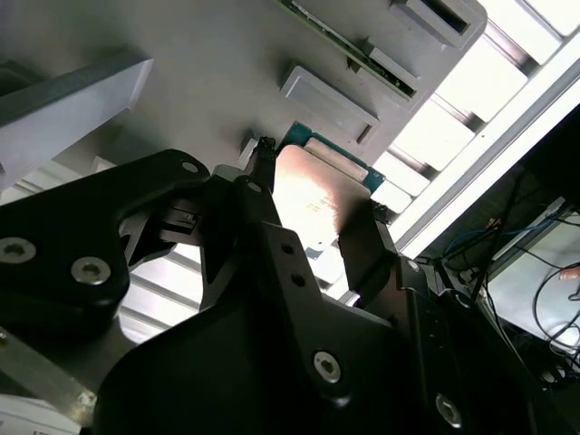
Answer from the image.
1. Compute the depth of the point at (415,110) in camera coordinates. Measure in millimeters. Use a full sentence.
Seen from the camera, the point at (415,110) lies at a depth of 208 mm.
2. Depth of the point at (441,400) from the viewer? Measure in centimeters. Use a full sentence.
Relative to the camera, the point at (441,400) sits at a depth of 6.7 cm.
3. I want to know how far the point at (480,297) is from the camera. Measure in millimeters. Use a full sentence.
From the viewpoint of this photo, the point at (480,297) is 1081 mm away.
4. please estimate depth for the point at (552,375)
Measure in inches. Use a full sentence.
The camera is separated from the point at (552,375) by 62.2 in.
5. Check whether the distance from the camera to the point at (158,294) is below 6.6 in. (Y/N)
N
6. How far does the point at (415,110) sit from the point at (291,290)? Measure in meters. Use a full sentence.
The segment joining the point at (291,290) and the point at (415,110) has a length of 0.171 m.
